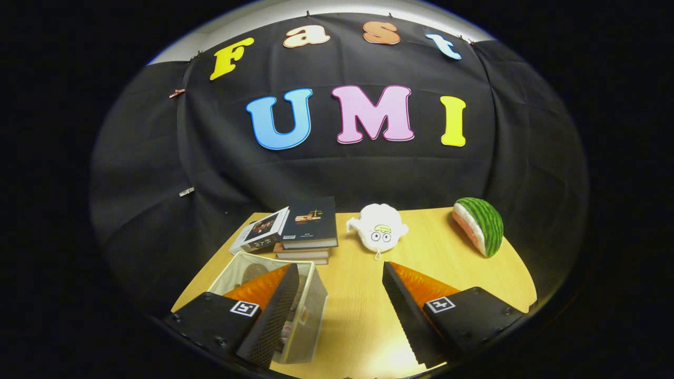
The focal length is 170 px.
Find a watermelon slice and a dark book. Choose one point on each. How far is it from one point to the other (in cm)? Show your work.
Watermelon slice: pixel (476, 215), depth ≈ 44.4 cm
Dark book: pixel (309, 228), depth ≈ 49.1 cm
Gap in the image plane ≈ 54.3 cm
Depth gap = 49.1 - 44.4 = 4.7 cm
Total distance = √(gap in the image plane² + depth gap²) = √(54.3² + 4.7²) = 54.5 cm
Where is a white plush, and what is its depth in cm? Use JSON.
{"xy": [380, 227], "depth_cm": 50.5}
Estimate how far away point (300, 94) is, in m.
0.633
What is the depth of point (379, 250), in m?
0.492
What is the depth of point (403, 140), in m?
0.725
